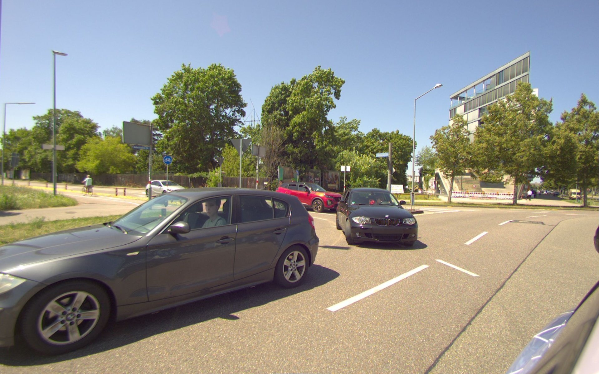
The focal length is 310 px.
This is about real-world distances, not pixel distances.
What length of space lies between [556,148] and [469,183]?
107 ft

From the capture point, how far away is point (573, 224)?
1283 cm

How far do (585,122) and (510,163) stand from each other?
35.4 feet

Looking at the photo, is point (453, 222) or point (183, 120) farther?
point (183, 120)

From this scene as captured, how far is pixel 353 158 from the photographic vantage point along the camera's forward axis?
46.0m

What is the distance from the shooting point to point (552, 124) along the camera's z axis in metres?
31.3

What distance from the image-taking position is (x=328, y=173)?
4318 cm

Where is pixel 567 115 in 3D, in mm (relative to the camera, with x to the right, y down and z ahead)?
(31949, -7689, 36351)

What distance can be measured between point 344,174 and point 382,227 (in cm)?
3839

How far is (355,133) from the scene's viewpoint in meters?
64.7

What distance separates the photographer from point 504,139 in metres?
31.6

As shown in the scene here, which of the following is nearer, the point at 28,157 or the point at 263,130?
the point at 263,130

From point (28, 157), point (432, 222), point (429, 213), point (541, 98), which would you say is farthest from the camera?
point (28, 157)

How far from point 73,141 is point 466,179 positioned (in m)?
75.7

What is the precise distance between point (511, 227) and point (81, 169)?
62311mm

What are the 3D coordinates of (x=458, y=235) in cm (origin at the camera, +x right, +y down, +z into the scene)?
(493, 150, 935)

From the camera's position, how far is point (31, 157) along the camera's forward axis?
6491 cm

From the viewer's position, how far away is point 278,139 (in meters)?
36.4

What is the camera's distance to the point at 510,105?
112 ft

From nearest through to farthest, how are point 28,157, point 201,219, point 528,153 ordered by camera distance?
1. point 201,219
2. point 528,153
3. point 28,157

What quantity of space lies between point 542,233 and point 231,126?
5244cm

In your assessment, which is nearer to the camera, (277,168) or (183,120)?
(277,168)

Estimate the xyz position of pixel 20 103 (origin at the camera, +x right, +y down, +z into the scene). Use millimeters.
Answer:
(-28186, -7949, 31784)
